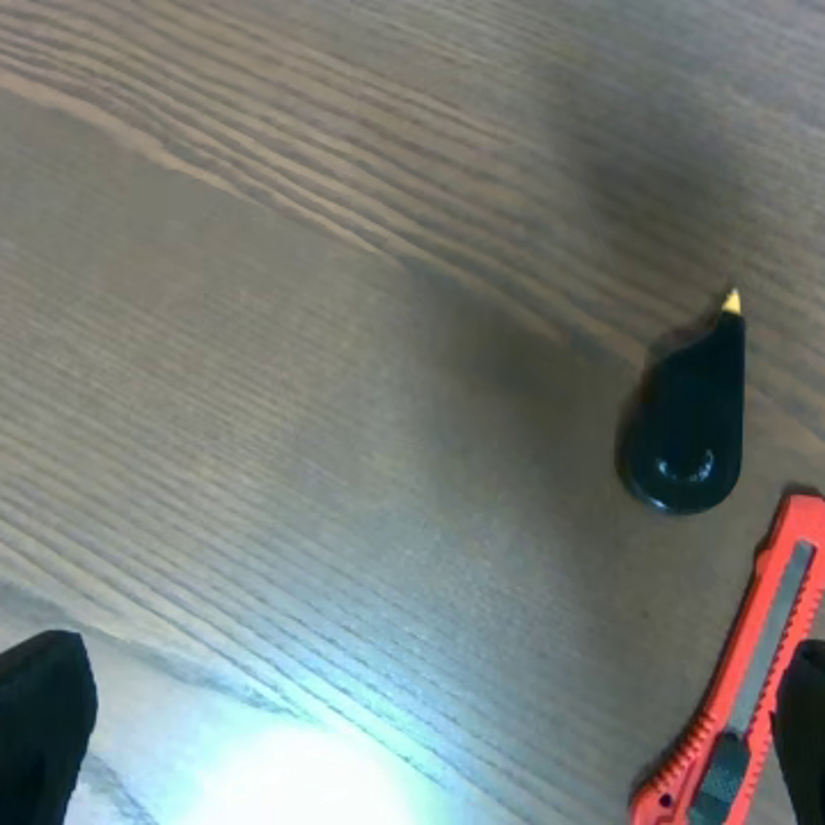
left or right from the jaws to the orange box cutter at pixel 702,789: right
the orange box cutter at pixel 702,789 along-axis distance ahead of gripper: 11 cm
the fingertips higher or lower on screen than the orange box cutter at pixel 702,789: higher
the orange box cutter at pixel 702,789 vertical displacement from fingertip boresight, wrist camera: 17 cm down
